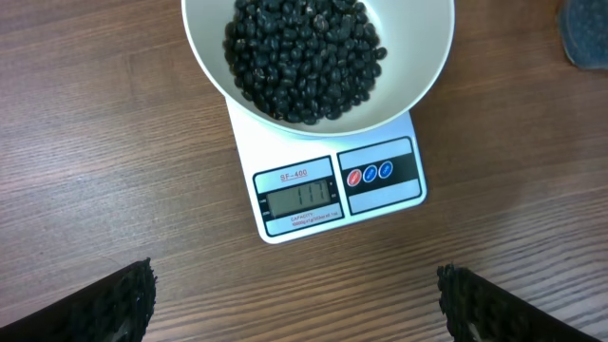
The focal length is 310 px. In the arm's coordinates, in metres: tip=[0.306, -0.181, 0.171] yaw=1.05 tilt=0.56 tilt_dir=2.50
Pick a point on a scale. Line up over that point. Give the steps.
Scale: pixel (328, 183)
Going straight down, the gripper lands at: (288, 231)
Offset right in the image: about 0.032 m
Offset up in the image: about 0.040 m
Image right, in the arm's axes = (cos(yaw), sin(yaw)) = (cos(1.05), sin(1.05)) = (0.498, 0.867)
Image up, in the arm's axes = (-sin(yaw), cos(yaw)) = (-0.867, 0.498)
Move = offset right * image right + offset up * image up = 0.032 * (0.498, 0.867) + 0.040 * (-0.867, 0.498) = (-0.019, 0.048) m
Target = tip + move = (0.306, -0.181) + (-0.019, 0.048) = (0.287, -0.133) m
Distance to move = sqrt((-0.019)^2 + 0.048^2) = 0.052 m
Already lined up (within 0.02 m)? 0.052 >= 0.02, so no
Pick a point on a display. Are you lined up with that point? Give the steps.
Display: pixel (292, 199)
Going straight down, the gripper lands at: (288, 231)
Offset right in the image: about 0.003 m
Offset up in the image: about 0.026 m
Image right, in the arm's axes = (cos(yaw), sin(yaw)) = (cos(1.05), sin(1.05)) = (0.498, 0.867)
Image up, in the arm's axes = (-sin(yaw), cos(yaw)) = (-0.867, 0.498)
Move = offset right * image right + offset up * image up = 0.003 * (0.498, 0.867) + 0.026 * (-0.867, 0.498) = (-0.021, 0.016) m
Target = tip + move = (0.306, -0.181) + (-0.021, 0.016) = (0.285, -0.165) m
Distance to move = sqrt((-0.021)^2 + 0.016^2) = 0.026 m
Lined up (within 0.02 m)? 0.026 >= 0.02, so no
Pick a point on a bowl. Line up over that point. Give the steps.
Bowl: pixel (412, 22)
Going straight down, the gripper lands at: (288, 231)
Offset right in the image: about 0.087 m
Offset up in the image: about 0.157 m
Image right, in the arm's axes = (cos(yaw), sin(yaw)) = (cos(1.05), sin(1.05)) = (0.498, 0.867)
Image up, in the arm's axes = (-sin(yaw), cos(yaw)) = (-0.867, 0.498)
Move = offset right * image right + offset up * image up = 0.087 * (0.498, 0.867) + 0.157 * (-0.867, 0.498) = (-0.093, 0.154) m
Target = tip + move = (0.306, -0.181) + (-0.093, 0.154) = (0.213, -0.027) m
Distance to move = sqrt((-0.093)^2 + 0.154^2) = 0.180 m
Already lined up (within 0.02 m)? 0.180 >= 0.02, so no
